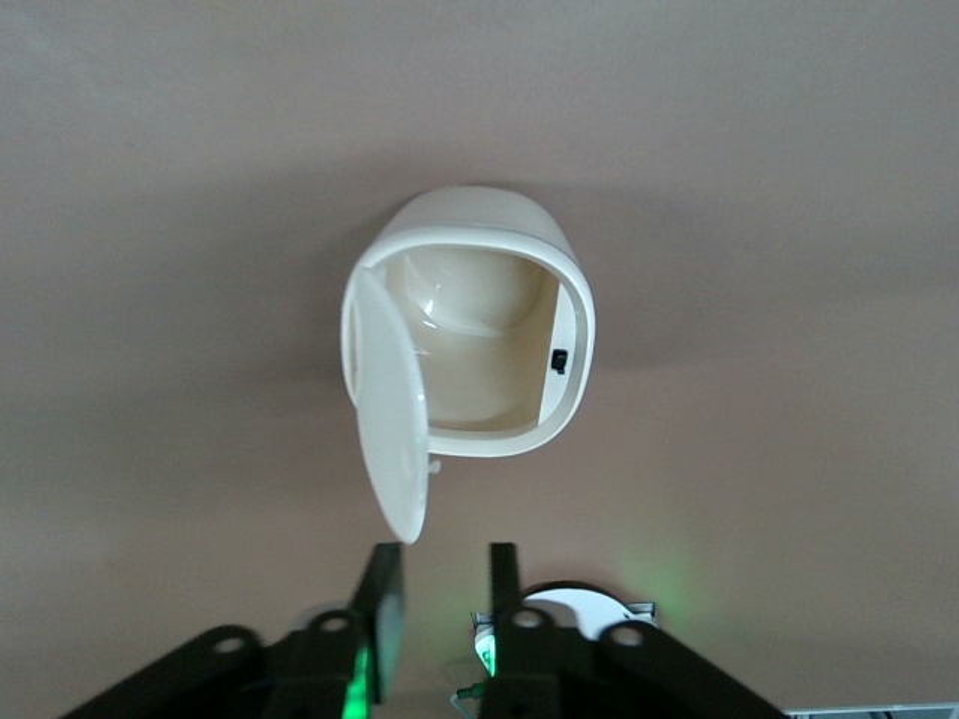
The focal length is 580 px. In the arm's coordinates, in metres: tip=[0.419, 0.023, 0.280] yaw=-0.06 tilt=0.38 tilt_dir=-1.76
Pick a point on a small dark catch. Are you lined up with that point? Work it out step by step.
Small dark catch: at (558, 361)
Where the gripper would land: (491, 239)
Gap right in the image ≈ 0.040 m
Gap up in the image ≈ -0.029 m
Image right, in the arm's axes = (cos(yaw), sin(yaw)) = (cos(-0.06), sin(-0.06)) = (0.998, -0.060)
Image up, in the arm's axes = (-sin(yaw), cos(yaw)) = (0.060, 0.998)
Move = gap right · image right + gap up · image up = 0.040 · (0.998, -0.060) + (-0.029) · (0.060, 0.998) = (0.038, -0.031) m
Target = tip + move = (0.419, 0.023) + (0.038, -0.031) = (0.457, -0.008) m
Distance to move = √(0.038² + (-0.031)²) = 0.049 m
Lined up (within 0.02 m)? 0.049 ≥ 0.02, so no
